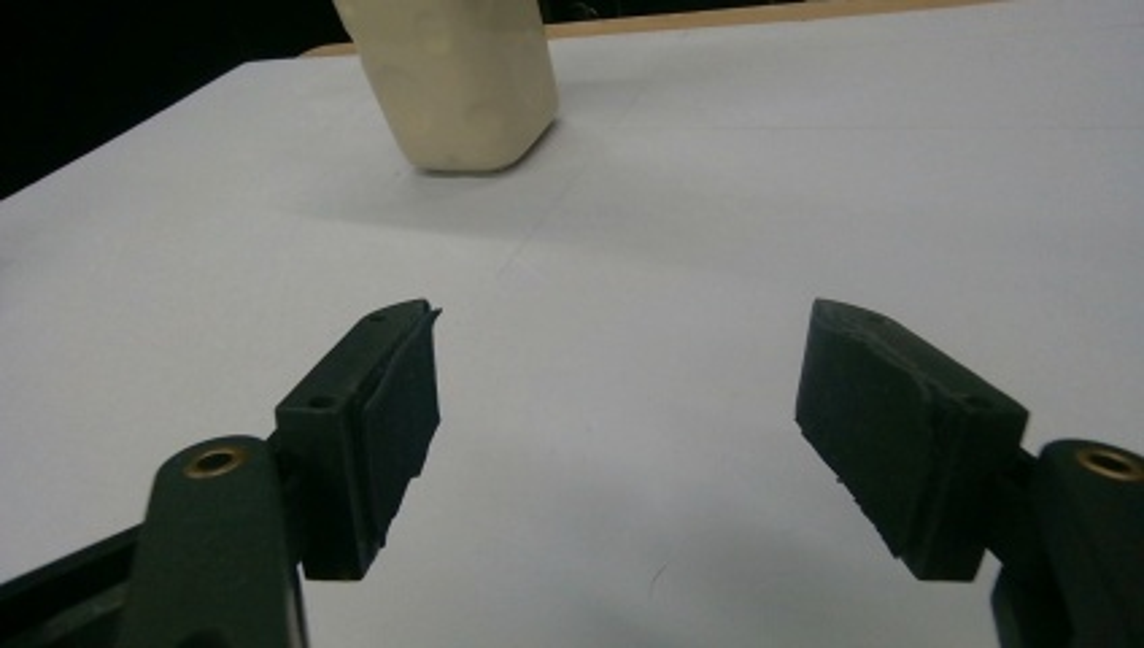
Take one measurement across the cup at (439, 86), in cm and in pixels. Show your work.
Physical size ≈ 9.9 cm
Endpoints: (373, 86), (557, 86)
Apparent size = 557 − 373 = 184 px
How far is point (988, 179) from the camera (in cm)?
23.2
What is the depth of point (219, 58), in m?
1.20
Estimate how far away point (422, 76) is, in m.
0.29
